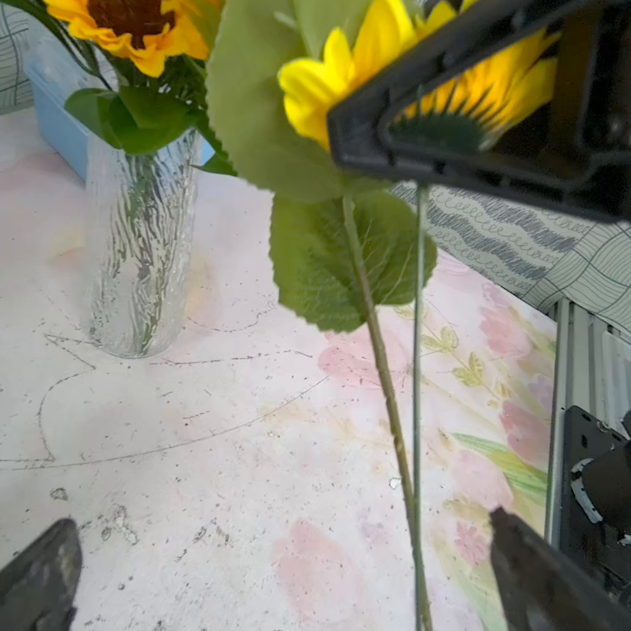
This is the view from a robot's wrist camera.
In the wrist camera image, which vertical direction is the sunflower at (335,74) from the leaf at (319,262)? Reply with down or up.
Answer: up
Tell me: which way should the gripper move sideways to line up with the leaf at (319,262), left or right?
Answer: right
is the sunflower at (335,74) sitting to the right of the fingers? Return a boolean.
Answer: true
